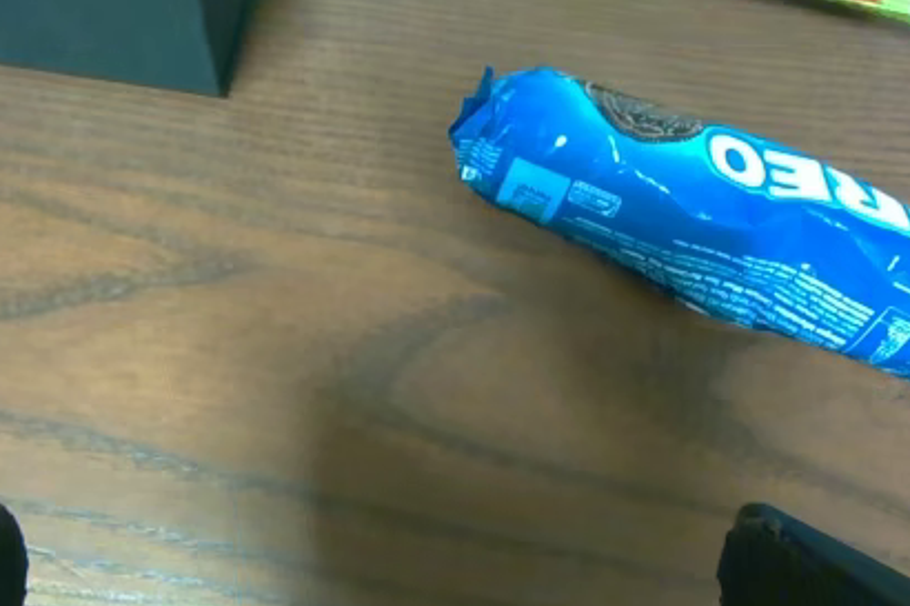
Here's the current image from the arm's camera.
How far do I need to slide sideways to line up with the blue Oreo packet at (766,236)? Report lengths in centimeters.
right 10.5 centimeters
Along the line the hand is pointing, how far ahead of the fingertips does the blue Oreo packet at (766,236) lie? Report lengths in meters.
0.110 meters
